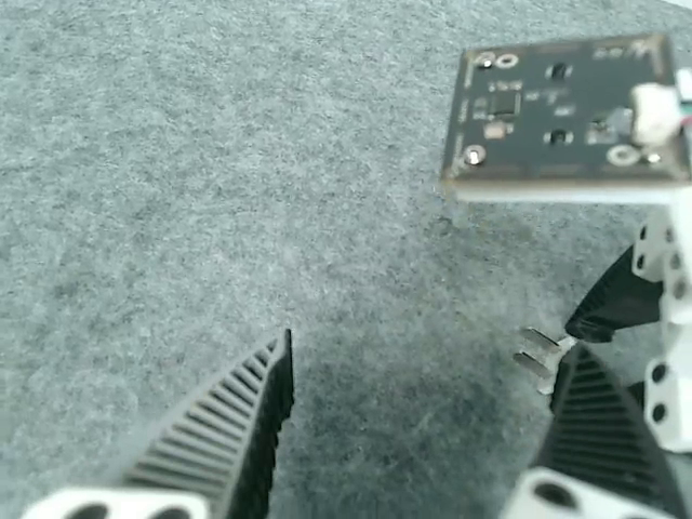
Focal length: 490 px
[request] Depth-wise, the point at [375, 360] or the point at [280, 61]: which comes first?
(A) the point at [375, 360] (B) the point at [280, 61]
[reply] (A) the point at [375, 360]
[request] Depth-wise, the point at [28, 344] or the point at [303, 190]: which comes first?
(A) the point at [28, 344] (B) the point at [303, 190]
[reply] (A) the point at [28, 344]
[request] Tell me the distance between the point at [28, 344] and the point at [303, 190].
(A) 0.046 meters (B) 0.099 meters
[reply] (B) 0.099 meters
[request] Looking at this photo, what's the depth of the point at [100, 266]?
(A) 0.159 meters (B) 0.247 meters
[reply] (A) 0.159 meters
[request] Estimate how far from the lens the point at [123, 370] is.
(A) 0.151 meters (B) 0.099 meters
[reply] (A) 0.151 meters
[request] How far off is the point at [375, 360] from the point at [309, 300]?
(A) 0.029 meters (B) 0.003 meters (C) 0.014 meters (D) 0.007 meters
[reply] (A) 0.029 meters
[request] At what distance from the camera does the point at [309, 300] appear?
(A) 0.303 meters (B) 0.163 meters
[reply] (B) 0.163 meters
